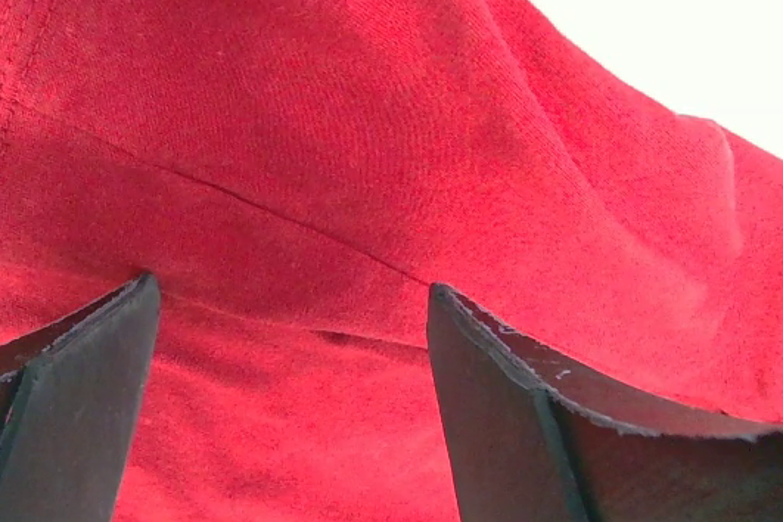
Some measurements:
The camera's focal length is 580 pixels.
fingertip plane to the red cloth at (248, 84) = 30 mm
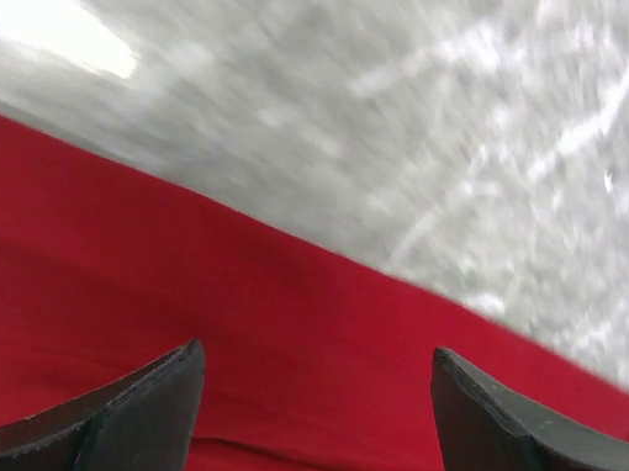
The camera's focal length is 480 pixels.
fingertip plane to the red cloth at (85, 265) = 48 mm
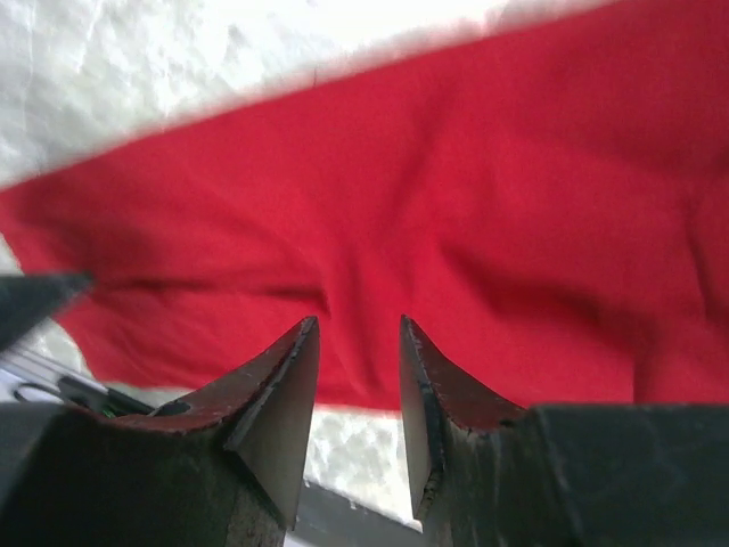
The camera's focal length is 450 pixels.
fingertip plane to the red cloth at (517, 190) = 91 mm
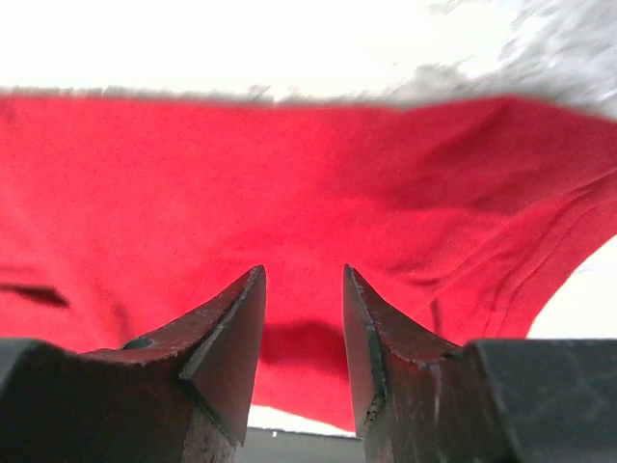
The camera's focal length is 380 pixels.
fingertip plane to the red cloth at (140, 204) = 50 mm
